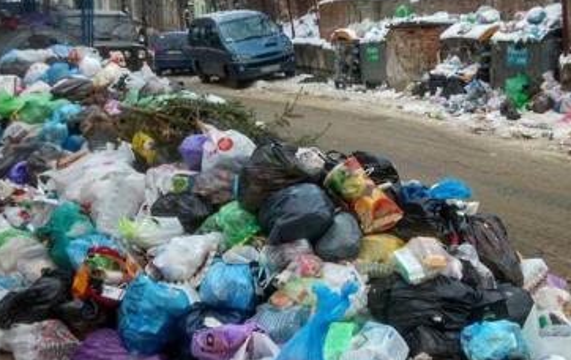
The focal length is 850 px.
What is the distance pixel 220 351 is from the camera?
410cm

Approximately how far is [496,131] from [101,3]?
38214 mm

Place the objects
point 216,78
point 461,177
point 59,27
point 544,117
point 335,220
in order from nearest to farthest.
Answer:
point 335,220 → point 461,177 → point 544,117 → point 59,27 → point 216,78

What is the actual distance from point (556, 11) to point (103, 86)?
917cm

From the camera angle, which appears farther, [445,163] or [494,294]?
[445,163]

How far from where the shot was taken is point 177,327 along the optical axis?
4.52 m

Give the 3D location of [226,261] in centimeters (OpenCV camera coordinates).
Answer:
(-34, 47, 494)

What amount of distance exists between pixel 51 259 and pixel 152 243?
0.72 metres

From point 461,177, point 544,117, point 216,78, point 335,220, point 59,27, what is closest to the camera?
point 335,220

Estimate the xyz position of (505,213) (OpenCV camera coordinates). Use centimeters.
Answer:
(198, 30, 751)

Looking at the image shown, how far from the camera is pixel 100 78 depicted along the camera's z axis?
10089 mm

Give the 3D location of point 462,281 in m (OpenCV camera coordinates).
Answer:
(0.96, 0.55, 4.54)

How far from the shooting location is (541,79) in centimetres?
1474

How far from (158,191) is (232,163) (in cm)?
61

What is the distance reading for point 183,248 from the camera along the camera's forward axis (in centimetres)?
507

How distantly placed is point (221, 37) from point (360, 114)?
7.90m

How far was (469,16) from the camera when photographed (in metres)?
17.9

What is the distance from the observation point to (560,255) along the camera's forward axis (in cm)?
624

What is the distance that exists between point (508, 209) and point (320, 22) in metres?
19.5

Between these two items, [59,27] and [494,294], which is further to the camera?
[59,27]

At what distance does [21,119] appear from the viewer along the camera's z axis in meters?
9.29

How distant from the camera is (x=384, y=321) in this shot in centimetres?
433
